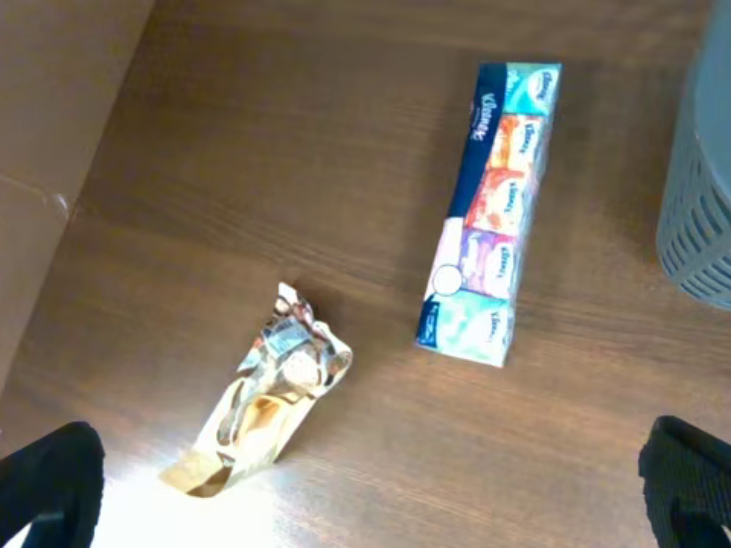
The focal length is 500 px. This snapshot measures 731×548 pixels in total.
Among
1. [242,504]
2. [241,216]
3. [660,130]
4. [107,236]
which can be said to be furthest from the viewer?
[107,236]

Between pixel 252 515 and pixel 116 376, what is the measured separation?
0.221m

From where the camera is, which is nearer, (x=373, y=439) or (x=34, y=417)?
(x=373, y=439)

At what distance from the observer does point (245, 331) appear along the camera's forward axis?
526mm

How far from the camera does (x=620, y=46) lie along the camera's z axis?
471mm

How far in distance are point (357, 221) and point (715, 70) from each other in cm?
37.0

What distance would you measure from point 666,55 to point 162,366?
0.603 meters

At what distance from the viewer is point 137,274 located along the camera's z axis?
585mm

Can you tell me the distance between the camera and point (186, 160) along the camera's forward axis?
601 mm

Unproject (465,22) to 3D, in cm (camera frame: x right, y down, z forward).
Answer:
(10.9, -27.4, 53.0)

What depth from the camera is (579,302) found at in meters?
0.430

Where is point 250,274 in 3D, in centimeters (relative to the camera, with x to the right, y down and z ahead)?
(-12.2, 0.1, 54.0)

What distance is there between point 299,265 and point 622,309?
314mm

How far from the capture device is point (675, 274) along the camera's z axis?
356 millimetres

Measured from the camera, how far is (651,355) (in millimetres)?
403

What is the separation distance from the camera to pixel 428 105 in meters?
0.520

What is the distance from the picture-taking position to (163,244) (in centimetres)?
58.3

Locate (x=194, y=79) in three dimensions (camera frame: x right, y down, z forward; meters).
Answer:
(-0.212, -0.242, 0.627)

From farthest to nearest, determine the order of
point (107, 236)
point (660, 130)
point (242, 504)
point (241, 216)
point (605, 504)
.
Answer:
1. point (107, 236)
2. point (241, 216)
3. point (242, 504)
4. point (660, 130)
5. point (605, 504)

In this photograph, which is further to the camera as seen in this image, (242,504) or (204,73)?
(204,73)

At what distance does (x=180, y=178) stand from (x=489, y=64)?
1.225 feet

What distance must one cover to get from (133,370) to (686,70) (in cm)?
64.2

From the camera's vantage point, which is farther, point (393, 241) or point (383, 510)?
point (393, 241)
